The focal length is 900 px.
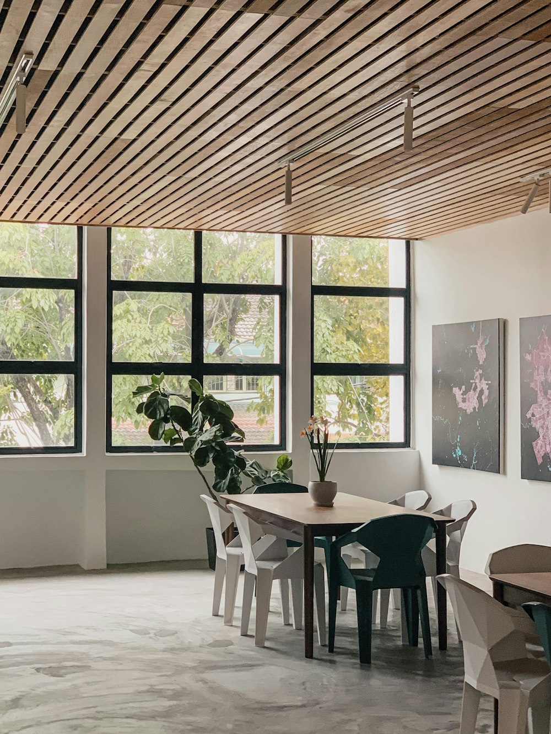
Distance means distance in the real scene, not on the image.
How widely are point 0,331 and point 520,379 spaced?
4788 millimetres

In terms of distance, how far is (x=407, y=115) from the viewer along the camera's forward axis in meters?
4.48

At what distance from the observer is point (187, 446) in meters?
8.25

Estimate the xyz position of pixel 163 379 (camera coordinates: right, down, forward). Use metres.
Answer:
(-1.09, 0.12, 8.71)

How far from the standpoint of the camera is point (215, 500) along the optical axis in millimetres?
7137

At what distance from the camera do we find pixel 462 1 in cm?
347

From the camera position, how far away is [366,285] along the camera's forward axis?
9.52 metres

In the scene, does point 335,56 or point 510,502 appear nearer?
point 335,56

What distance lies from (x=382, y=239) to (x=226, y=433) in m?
2.84

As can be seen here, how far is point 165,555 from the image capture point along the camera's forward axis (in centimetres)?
884

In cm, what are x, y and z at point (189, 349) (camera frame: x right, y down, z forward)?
(-86, -17, 902)

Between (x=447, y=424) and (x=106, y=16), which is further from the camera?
(x=447, y=424)

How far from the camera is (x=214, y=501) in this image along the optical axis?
6676mm

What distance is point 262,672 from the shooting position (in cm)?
520

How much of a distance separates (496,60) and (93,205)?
4.16 metres

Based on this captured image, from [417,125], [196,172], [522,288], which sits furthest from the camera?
[522,288]

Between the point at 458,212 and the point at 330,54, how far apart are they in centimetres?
394

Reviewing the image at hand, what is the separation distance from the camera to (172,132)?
17.1 feet

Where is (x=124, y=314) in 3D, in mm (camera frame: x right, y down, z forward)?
(-1480, -514, 8805)

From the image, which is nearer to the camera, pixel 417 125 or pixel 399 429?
pixel 417 125

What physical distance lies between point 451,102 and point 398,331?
5.08 meters

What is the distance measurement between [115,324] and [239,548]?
313 cm

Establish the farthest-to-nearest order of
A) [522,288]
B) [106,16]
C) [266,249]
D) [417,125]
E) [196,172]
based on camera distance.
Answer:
[266,249], [522,288], [196,172], [417,125], [106,16]
